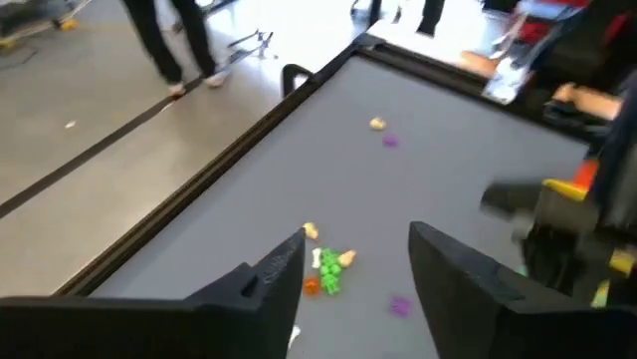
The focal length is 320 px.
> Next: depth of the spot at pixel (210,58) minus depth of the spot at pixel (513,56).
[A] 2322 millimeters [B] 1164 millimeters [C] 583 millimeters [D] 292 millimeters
B
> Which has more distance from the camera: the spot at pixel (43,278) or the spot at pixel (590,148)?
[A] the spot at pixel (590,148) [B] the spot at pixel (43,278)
B
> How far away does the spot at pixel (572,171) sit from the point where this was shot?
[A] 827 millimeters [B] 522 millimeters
B
